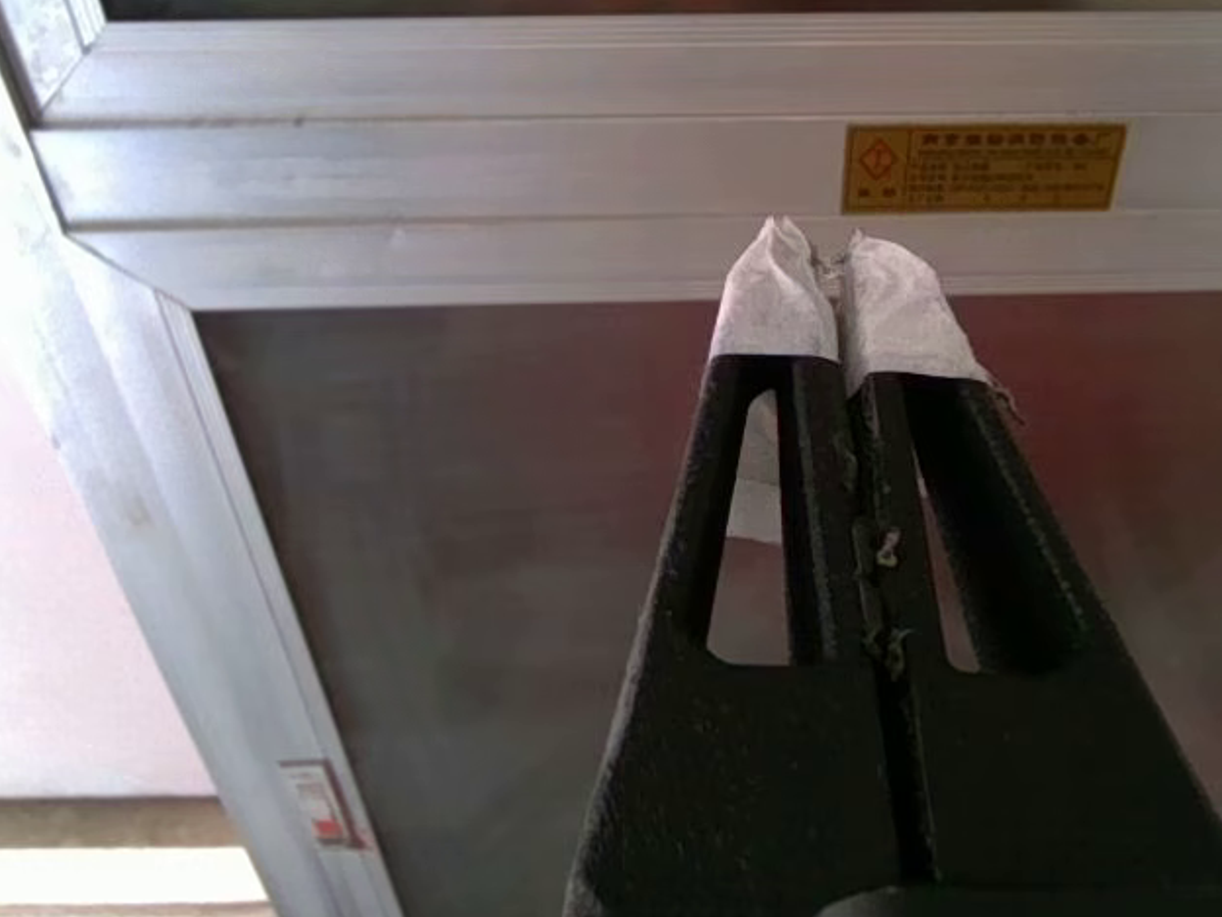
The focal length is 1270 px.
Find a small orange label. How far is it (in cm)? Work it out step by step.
Pixel: (984, 167)
Edges: (843, 168), (1121, 168)
Apparent size = 1121 - 843 = 278 px
Real size ~ 8.7 cm
Depth = focal length * real size / apparent size = 1270 * 8.7 / 278 = 39.7 cm
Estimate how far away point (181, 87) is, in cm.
38.0
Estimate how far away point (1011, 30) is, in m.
0.37
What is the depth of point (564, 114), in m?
0.38
